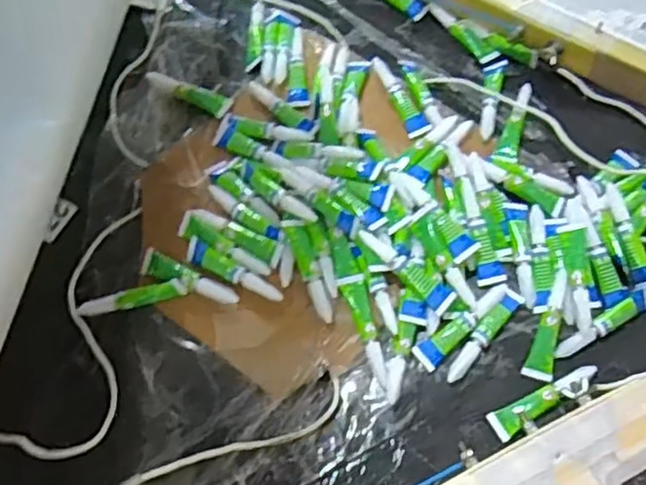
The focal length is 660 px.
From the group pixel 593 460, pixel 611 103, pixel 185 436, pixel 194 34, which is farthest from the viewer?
pixel 194 34

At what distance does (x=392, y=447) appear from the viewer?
0.443 meters

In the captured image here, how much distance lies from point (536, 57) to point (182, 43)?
1.050 feet

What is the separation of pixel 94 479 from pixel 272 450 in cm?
11.9

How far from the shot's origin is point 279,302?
483mm

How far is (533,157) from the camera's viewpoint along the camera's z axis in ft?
1.775

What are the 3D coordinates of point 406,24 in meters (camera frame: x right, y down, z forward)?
(0.079, -0.203, 0.619)

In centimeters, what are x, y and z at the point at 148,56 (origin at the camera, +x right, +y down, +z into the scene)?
(-15.8, -16.8, 61.6)

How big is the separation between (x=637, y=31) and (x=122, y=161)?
17.39 inches

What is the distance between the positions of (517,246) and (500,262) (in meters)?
0.018

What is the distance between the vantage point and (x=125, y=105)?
589mm

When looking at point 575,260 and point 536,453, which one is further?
point 575,260

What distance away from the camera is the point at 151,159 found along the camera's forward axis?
1.838ft

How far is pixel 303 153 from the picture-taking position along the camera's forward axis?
21.02 inches

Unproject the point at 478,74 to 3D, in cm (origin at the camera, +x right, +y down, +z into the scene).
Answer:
(13.8, -14.9, 58.2)

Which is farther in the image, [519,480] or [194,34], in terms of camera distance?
[194,34]

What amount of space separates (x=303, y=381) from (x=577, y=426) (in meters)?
0.183

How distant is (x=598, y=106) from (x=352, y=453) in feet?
1.168

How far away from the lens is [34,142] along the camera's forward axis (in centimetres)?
38.7

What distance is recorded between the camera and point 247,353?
476 millimetres

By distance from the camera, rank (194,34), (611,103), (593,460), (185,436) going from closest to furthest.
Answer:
(593,460) → (185,436) → (611,103) → (194,34)

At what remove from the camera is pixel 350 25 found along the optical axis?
62.0cm

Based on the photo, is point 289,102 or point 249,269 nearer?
point 249,269
